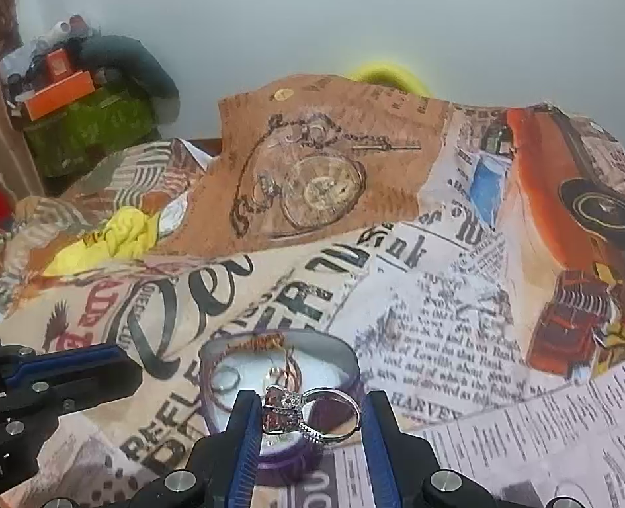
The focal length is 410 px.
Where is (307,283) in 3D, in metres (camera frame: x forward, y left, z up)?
(0.332, 0.004, -0.024)

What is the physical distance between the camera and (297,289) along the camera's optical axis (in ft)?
1.074

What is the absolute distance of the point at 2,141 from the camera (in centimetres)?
140.2

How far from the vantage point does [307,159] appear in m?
0.619

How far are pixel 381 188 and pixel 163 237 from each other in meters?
0.382

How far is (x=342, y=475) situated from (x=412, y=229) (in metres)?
0.270

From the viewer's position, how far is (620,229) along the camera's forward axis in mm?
461

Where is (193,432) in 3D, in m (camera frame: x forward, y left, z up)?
(0.233, 0.076, -0.112)

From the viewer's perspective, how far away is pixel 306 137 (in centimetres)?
63.1

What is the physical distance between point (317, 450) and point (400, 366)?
8.4 centimetres

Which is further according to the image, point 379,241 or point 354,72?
point 354,72

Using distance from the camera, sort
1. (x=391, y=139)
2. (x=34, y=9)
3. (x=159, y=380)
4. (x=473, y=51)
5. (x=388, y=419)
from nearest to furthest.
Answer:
(x=388, y=419)
(x=159, y=380)
(x=391, y=139)
(x=473, y=51)
(x=34, y=9)

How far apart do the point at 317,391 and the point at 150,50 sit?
1795mm

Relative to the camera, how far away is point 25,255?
772mm

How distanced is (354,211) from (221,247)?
0.203 meters

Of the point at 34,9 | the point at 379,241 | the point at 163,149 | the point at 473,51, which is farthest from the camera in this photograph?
the point at 34,9

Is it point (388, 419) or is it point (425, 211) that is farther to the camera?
point (425, 211)

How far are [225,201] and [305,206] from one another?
144 mm

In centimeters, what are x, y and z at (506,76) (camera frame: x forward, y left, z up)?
(116.9, -64.4, 61.1)

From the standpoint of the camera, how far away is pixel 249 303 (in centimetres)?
35.7

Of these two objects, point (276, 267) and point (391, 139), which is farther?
point (391, 139)

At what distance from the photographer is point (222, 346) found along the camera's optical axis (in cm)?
26.1

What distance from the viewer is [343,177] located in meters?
0.600
